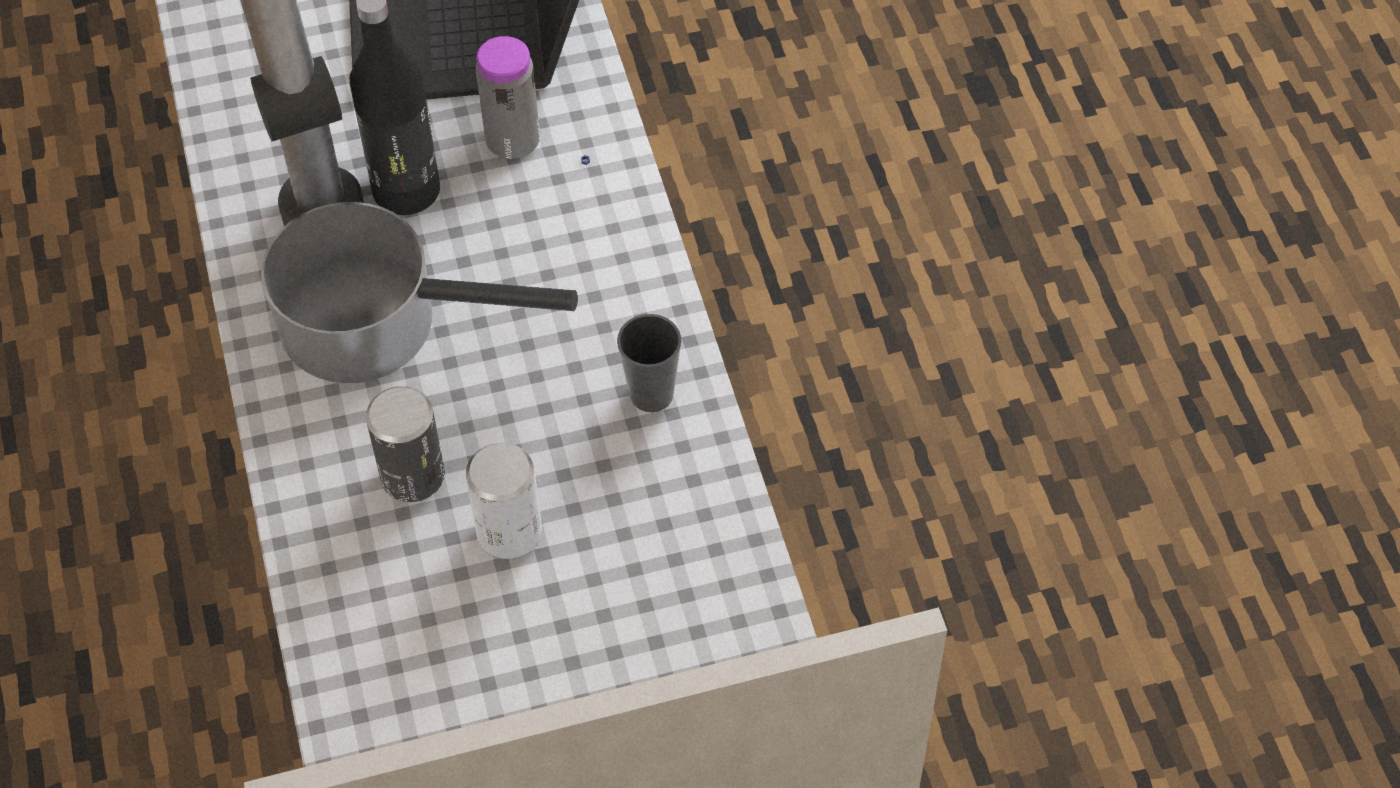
**Question:** Work out how far the jar seen at (507, 97) is from the camera's viewpoint.
**Answer:** ~8.1 ft.

**Question:** Compute the depth of the can seen at (405, 443) in camera coordinates.
**Answer:** ~7.3 ft.

**Question:** What's the range from the camera to the cup seen at (650, 360)?
**Answer:** ~7.8 ft.

**Question:** How much distance separates the camera from the pot seen at (366, 292)?
**Answer:** ~8.1 ft.

